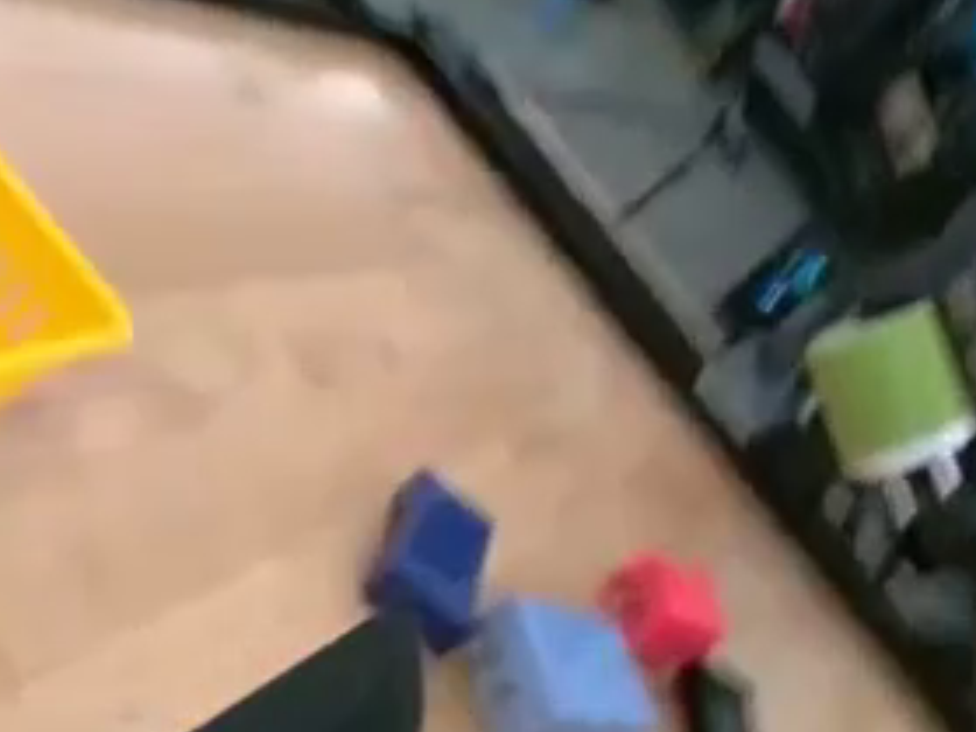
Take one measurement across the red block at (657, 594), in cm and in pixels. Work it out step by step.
True span ≈ 4.7 cm
Edges: (640, 559), (690, 659)
Span in the image = √((690 - 640)² + (659 - 559)²) = 112 px
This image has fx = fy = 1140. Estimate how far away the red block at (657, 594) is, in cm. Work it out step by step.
Depth = focal length × true span / span in the image = 1140 × 4.7 / 112 = 47.8 cm
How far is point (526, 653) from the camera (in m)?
0.360
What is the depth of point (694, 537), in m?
0.590
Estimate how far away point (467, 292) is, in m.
0.562
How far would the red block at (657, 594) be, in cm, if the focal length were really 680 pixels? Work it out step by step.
Depth = focal length × true span / span in the image = 680 × 4.7 / 112 = 28.5 cm
